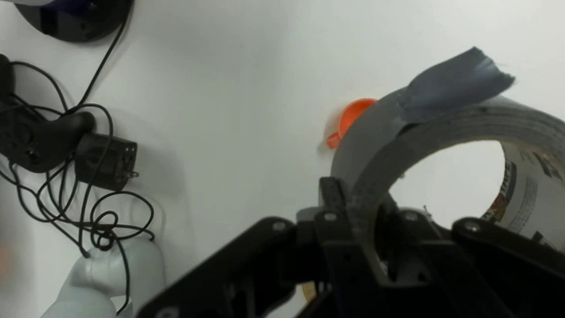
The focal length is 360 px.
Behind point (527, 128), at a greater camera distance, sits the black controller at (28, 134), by 30.7cm.
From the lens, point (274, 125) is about 43.2cm away.
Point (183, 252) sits 50.3cm from the camera.
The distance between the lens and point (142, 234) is 50.0cm.
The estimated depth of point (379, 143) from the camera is 13.2cm.
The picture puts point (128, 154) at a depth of 44.7cm.
